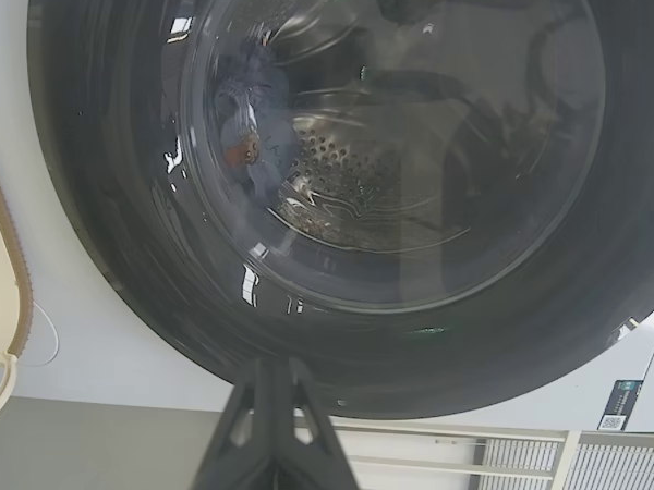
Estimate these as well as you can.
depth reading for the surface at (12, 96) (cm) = 39
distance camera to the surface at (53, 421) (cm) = 69
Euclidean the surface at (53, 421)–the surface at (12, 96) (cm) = 49
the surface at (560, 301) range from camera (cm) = 40
